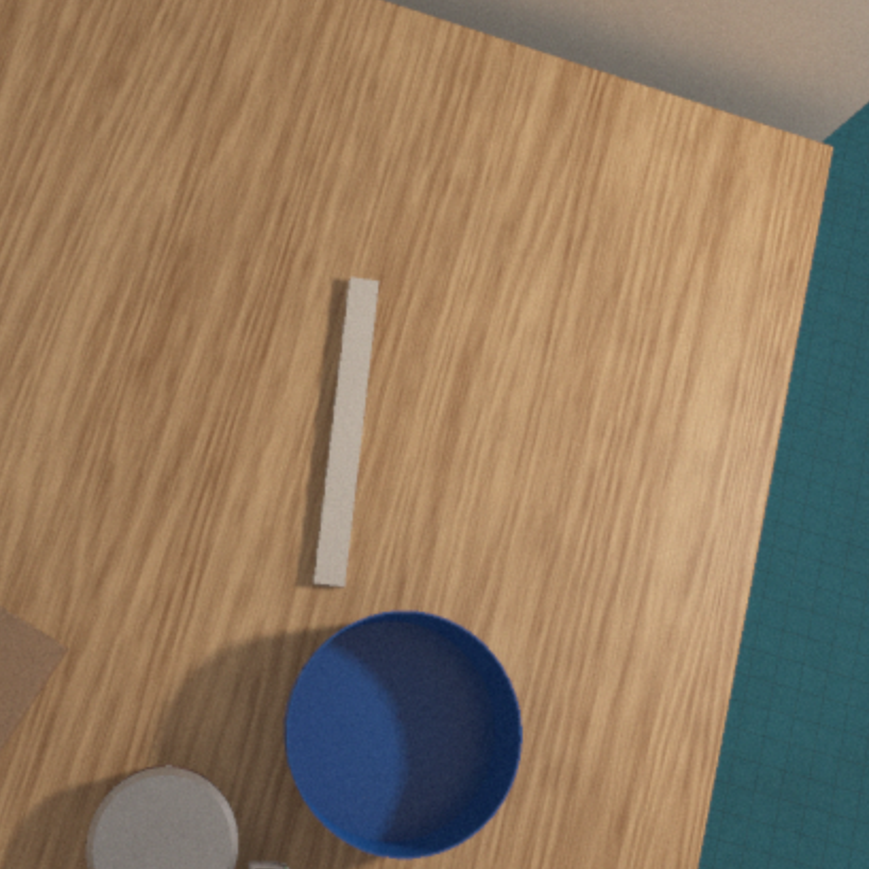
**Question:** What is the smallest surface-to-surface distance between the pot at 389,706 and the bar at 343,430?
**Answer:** about 2.4 centimetres

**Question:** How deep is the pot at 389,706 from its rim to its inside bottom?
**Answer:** about 5.3 centimetres

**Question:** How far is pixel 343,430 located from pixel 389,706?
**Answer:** about 17.4 centimetres

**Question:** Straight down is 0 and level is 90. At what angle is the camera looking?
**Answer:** about 16 degrees

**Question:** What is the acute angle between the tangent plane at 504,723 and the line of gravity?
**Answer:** about 3 degrees

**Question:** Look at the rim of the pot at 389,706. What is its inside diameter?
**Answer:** about 13.4 centimetres

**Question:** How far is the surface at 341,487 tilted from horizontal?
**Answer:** about 0 degrees

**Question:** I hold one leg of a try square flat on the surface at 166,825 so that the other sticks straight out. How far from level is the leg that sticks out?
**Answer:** about 90 degrees

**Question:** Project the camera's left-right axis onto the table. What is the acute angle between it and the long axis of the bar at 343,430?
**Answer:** about 84 degrees

